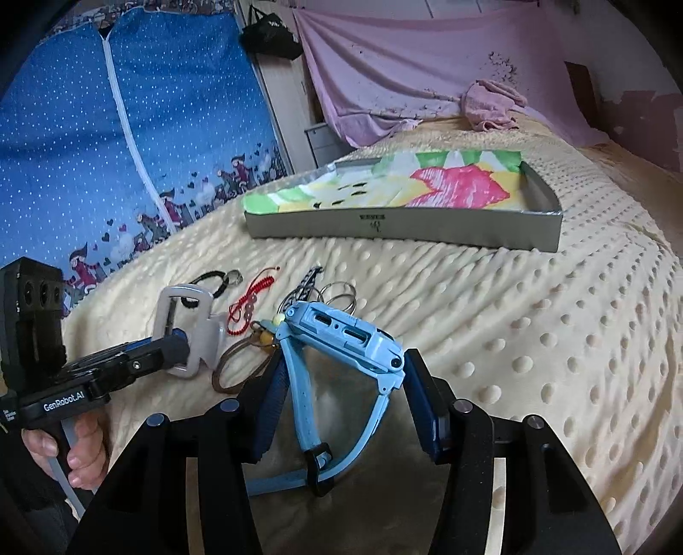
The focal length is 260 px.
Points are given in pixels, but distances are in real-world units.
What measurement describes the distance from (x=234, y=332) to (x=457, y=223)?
0.20 m

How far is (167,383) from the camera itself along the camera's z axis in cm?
17.1

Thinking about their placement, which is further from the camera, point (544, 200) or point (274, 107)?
point (274, 107)

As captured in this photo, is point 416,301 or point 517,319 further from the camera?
point 416,301

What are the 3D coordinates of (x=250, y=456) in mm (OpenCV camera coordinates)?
(-27, 50, 63)

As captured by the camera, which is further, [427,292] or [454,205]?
[454,205]

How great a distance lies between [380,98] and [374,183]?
1.21 meters

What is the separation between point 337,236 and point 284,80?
1527mm

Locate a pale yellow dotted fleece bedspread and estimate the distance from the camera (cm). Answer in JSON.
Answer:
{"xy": [532, 341], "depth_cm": 10.9}

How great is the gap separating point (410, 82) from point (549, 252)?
5.017 ft

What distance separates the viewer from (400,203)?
302mm

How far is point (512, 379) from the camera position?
99mm

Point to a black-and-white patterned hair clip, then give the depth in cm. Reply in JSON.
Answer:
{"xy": [305, 287], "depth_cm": 21.3}

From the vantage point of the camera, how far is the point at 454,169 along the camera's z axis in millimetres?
351

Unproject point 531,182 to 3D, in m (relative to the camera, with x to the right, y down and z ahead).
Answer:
(0.245, -0.137, 0.257)

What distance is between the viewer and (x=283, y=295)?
21.5 centimetres

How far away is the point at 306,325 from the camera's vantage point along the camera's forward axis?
0.10 m

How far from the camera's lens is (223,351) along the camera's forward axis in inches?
7.13

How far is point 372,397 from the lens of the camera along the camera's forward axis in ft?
0.41
